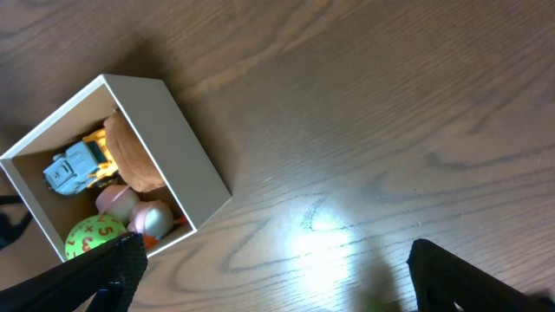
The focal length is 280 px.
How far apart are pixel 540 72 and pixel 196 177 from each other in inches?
15.13

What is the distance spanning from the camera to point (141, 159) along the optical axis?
12.36 inches

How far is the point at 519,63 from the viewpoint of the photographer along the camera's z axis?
0.289 metres

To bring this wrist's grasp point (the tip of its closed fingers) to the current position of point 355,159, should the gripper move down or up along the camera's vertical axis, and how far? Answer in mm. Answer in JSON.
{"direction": "up", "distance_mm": 29}

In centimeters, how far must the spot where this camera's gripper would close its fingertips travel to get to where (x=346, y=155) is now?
26.6

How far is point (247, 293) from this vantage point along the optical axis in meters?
0.410

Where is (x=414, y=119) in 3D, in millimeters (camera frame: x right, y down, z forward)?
(160, -41, 320)

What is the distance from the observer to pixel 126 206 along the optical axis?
37.2 centimetres

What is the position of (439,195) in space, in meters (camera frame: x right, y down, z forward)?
(0.193, 0.048, 0.329)

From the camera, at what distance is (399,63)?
31.3cm

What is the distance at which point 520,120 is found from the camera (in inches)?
11.73

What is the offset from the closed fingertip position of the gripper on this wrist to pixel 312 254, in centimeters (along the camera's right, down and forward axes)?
(5.1, 9.9, 28.2)

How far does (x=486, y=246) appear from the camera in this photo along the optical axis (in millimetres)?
328

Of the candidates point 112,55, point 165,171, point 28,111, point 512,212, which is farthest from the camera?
point 28,111

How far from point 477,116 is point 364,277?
237 millimetres

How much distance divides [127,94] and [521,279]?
0.493 meters

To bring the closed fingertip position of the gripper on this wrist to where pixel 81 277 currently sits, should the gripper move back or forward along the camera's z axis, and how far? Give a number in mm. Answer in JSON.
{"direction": "back", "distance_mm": 27}

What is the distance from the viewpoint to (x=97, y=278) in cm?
7.1

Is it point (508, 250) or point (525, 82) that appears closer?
point (525, 82)

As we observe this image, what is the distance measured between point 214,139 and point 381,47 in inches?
9.13

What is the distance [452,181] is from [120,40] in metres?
0.459

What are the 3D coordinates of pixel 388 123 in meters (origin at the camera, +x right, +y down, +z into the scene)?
(0.133, -0.036, 0.327)

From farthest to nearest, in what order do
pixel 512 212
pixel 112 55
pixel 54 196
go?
1. pixel 112 55
2. pixel 54 196
3. pixel 512 212

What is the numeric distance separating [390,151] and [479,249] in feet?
0.516

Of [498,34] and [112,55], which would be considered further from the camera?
[112,55]

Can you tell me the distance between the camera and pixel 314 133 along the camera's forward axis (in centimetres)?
34.7

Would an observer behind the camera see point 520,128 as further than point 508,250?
No
